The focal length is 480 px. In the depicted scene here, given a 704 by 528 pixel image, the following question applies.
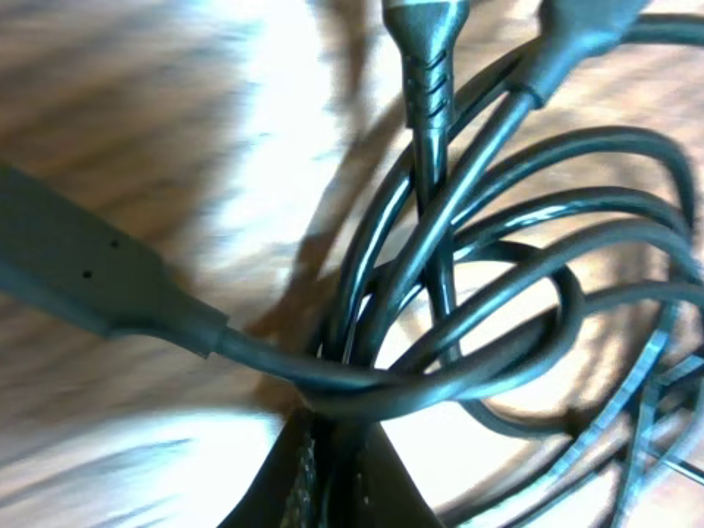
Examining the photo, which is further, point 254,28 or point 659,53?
point 659,53

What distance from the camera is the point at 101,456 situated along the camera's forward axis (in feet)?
0.293

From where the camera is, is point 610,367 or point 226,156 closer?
point 226,156

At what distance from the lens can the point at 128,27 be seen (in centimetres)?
6.8

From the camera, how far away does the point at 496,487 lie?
0.143 meters

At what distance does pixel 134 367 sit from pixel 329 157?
52 millimetres

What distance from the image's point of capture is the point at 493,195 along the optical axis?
0.095 metres

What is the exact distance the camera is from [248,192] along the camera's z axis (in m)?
0.083

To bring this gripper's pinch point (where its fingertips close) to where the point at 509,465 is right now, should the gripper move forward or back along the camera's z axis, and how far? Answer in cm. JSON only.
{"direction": "forward", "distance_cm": 4.7}

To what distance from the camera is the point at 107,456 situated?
0.295ft

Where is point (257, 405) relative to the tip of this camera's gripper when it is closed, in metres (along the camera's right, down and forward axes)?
(-0.017, -0.004, 0.004)

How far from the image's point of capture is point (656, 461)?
176 millimetres

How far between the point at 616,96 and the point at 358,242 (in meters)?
0.072

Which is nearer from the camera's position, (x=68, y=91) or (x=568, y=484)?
(x=68, y=91)

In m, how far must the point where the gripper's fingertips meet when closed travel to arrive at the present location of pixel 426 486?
0.050

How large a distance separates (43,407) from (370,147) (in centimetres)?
7.5

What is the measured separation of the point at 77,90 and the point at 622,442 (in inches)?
7.24

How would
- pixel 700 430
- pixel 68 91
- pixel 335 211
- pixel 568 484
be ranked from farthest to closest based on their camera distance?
pixel 700 430 → pixel 568 484 → pixel 335 211 → pixel 68 91

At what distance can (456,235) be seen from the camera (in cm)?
9.7

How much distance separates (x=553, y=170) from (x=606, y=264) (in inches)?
1.36

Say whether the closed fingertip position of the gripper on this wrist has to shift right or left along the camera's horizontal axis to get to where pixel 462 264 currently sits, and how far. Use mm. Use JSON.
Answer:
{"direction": "right", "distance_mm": 28}

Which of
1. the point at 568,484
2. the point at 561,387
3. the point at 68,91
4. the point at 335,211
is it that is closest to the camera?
the point at 68,91

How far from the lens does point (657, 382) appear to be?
15.5 centimetres

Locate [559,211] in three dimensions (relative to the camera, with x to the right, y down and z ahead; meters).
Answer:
(0.044, -0.011, 0.102)

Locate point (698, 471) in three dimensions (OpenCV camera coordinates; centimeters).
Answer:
(13.7, 8.2, 18.9)

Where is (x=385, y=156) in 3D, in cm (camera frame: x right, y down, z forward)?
(0.6, -2.0, 9.1)

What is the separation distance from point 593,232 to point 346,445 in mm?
62
